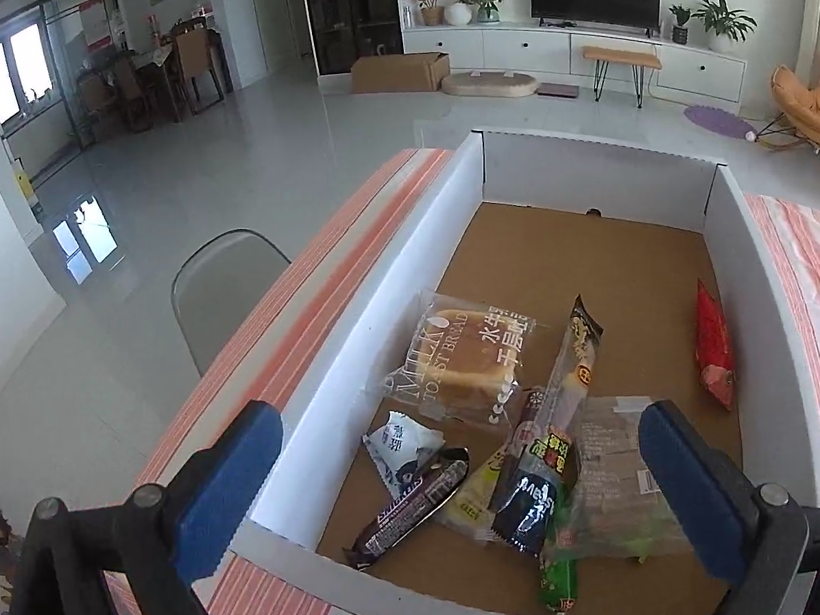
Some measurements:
i wonder if the bread packet at column 457, row 372 is wider than 50 mm Answer: yes
Depth estimate for the bread packet at column 457, row 372, please. Answer: Maybe 281 mm.
